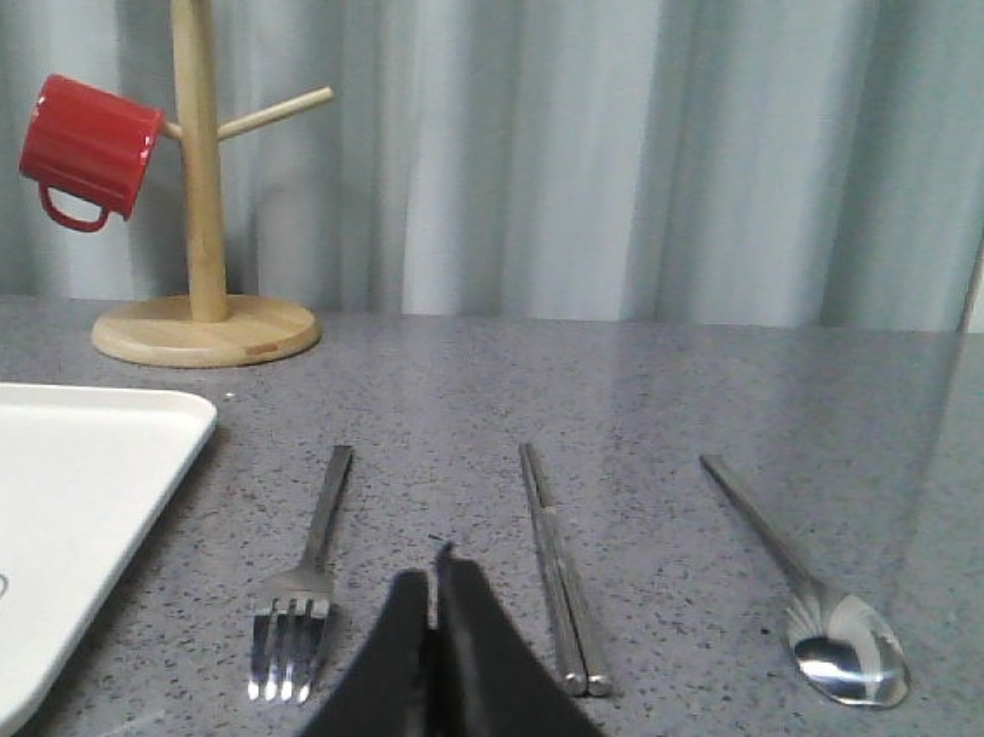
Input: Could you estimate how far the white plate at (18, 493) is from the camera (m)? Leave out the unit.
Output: 0.366
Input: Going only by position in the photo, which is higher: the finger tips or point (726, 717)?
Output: the finger tips
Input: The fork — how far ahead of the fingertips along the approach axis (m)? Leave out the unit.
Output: 0.136
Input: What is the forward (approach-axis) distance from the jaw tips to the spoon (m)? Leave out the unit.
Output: 0.139
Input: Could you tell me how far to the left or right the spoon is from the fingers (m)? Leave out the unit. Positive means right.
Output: 0.135
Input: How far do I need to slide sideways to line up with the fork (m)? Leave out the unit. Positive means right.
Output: -0.048
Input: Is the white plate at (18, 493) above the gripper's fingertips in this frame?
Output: yes
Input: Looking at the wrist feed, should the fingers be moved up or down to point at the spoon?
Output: down
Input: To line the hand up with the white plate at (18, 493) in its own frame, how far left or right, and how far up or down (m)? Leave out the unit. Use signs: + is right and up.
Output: (-0.177, -0.096)
